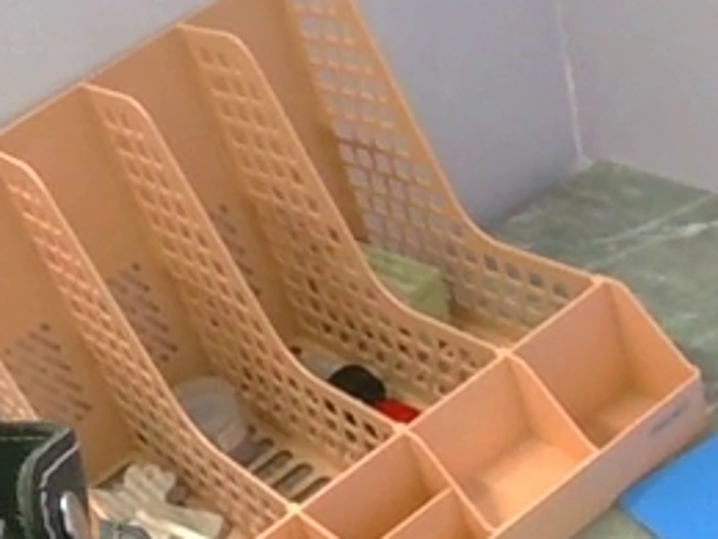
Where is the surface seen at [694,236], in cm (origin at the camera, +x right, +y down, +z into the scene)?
(23.4, -2.0, 94.4)

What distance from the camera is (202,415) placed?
84.1 cm

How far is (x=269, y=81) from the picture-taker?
884mm

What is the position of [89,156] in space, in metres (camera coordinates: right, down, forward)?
(-0.186, -0.078, 0.815)

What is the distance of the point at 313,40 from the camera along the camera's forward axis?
879 millimetres

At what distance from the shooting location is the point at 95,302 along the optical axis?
76.4 cm

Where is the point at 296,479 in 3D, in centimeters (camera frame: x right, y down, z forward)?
(-4.4, 14.4, 82.5)

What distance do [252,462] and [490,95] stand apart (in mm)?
373

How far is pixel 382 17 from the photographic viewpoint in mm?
945

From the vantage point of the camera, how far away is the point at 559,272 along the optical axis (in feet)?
2.643

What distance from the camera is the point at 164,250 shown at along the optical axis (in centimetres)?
84.4

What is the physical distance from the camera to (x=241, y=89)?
823mm

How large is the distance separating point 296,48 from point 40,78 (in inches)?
7.53

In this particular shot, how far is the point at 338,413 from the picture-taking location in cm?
77.8
